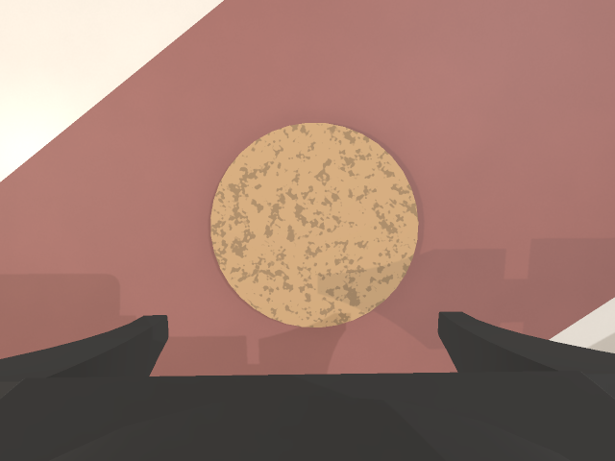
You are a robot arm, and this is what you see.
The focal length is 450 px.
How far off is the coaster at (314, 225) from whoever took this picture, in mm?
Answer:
Approx. 195 millimeters
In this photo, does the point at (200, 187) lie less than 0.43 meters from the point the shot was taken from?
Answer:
Yes
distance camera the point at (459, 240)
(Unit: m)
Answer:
Approx. 0.200 meters
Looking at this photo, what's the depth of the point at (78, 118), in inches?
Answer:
Approx. 7.6 inches
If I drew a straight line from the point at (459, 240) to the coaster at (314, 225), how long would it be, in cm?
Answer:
Approx. 6.4 centimeters
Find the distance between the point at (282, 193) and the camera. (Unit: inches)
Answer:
Approx. 7.6 inches
